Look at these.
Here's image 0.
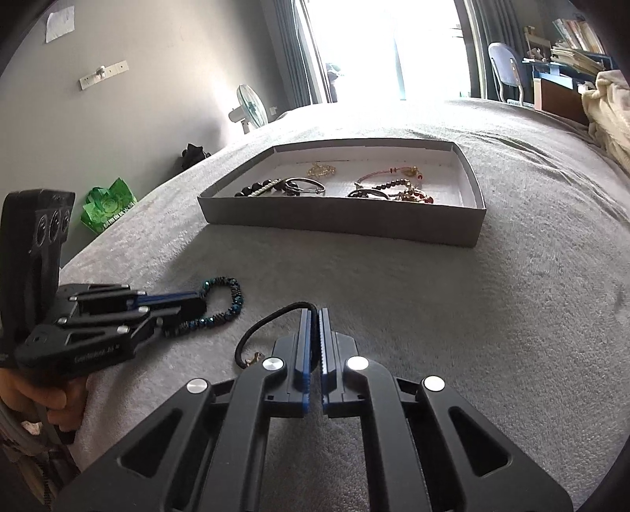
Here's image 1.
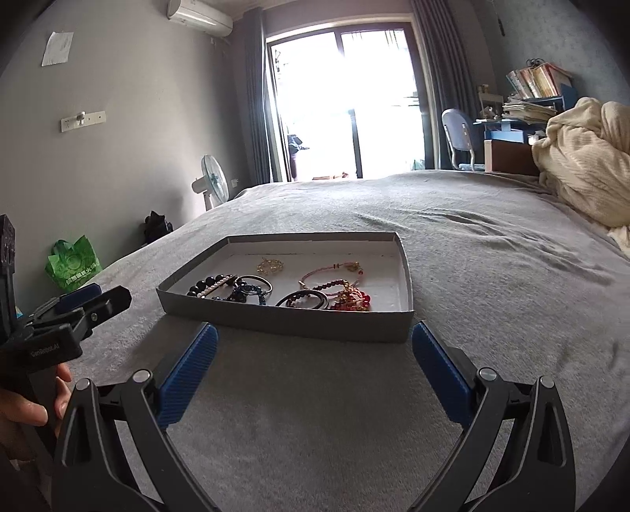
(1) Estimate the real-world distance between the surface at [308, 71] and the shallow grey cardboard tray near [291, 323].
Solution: 309.9cm
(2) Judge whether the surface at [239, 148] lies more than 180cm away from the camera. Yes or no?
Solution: Yes
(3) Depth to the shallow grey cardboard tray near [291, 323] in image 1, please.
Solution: 21.2cm
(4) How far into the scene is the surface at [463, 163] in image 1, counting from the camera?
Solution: 132.8cm
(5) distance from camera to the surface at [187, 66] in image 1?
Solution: 144.2cm
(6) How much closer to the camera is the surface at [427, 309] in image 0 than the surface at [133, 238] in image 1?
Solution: 117.1cm
